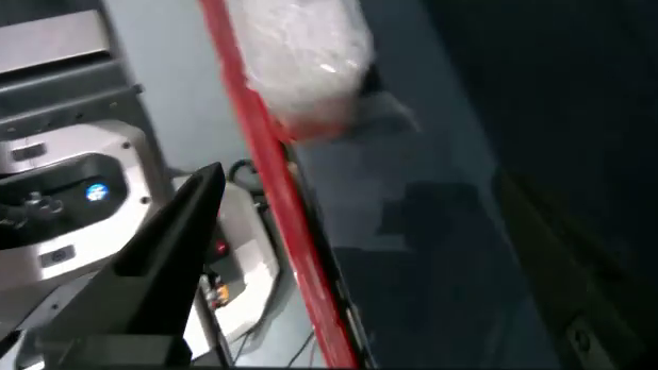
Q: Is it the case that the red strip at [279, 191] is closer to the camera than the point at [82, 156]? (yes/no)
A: Yes.
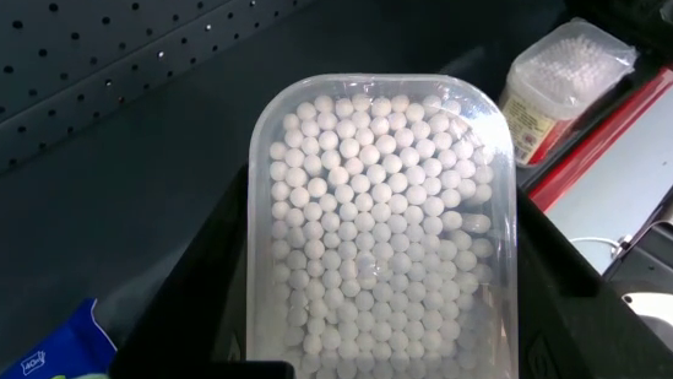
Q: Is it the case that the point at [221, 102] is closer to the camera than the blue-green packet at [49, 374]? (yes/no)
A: No.
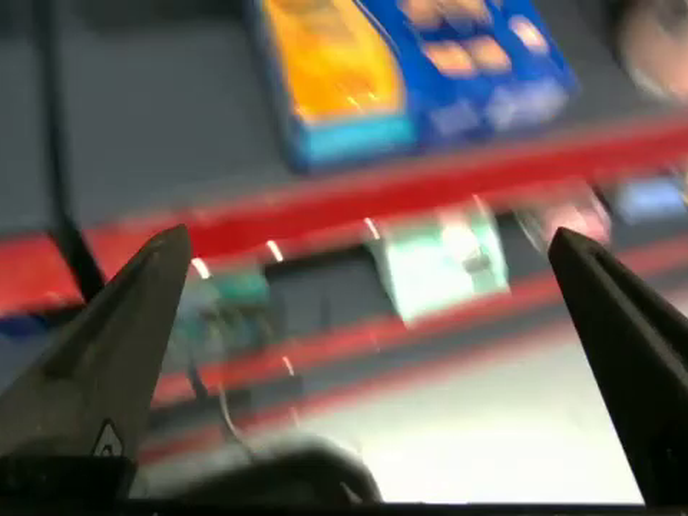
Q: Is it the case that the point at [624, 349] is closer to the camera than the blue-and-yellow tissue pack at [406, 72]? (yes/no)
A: Yes.
